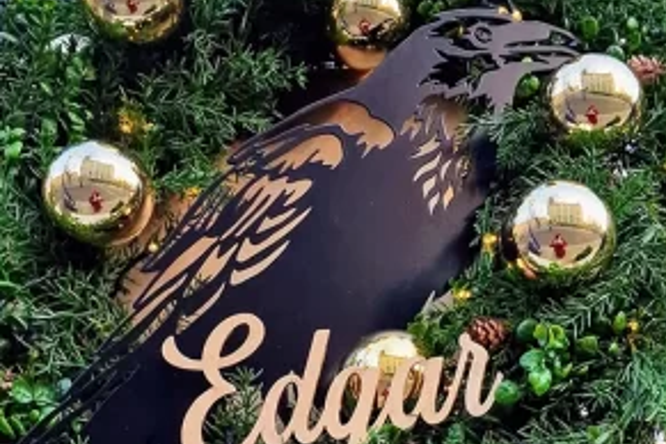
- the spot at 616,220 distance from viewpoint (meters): 1.032
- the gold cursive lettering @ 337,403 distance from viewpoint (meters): 0.994
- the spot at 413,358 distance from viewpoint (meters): 1.008
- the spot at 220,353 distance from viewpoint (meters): 1.016
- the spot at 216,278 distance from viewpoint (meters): 1.032
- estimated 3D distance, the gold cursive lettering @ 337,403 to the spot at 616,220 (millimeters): 240
